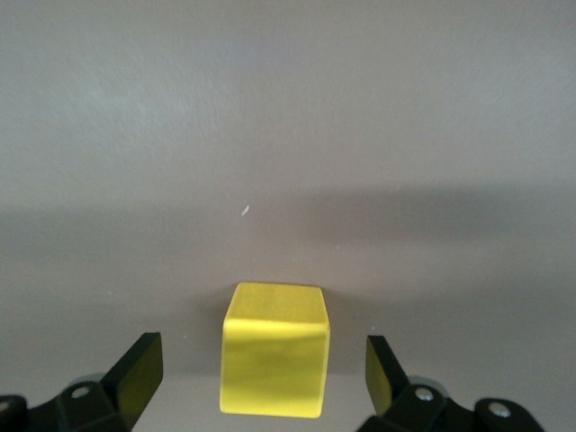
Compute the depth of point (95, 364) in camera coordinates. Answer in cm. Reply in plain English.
The distance from the camera to point (95, 364) is 22.2 cm.
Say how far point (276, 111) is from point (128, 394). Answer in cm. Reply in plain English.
Straight-line distance, point (276, 111) to point (128, 394): 14.9 cm.
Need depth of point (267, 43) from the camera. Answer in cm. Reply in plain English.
Point (267, 43) sits 18.6 cm from the camera.
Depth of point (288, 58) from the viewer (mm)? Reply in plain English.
In this image, the depth of point (288, 58) is roughly 187 mm.
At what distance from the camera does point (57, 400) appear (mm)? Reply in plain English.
Relative to the camera, point (57, 400) sits at a depth of 104 mm.
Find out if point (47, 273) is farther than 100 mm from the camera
Yes
